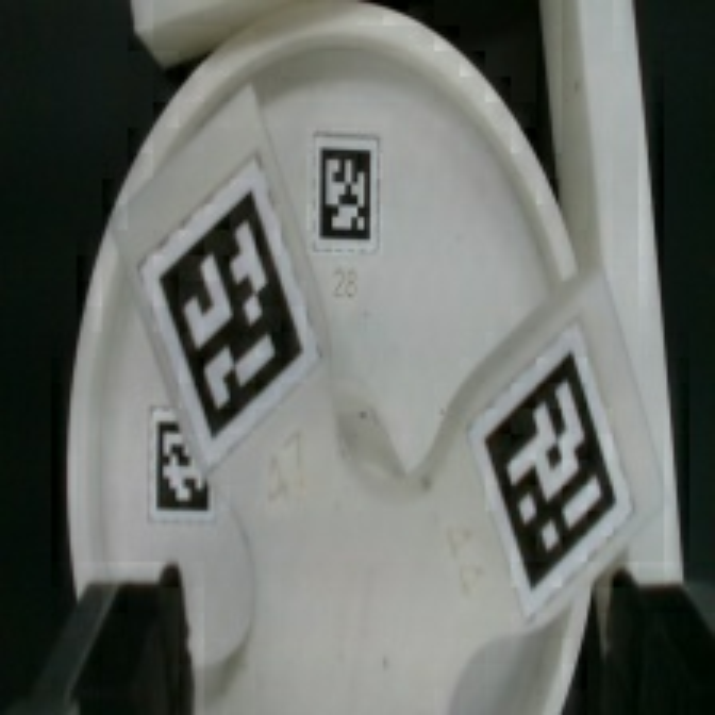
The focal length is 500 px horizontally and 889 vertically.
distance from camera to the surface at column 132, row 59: 19.8 cm
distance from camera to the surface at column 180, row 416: 9.4 cm
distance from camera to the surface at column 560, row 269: 19.8 cm
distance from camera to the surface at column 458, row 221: 20.6 cm
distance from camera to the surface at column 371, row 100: 20.1 cm
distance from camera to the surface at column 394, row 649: 9.8 cm
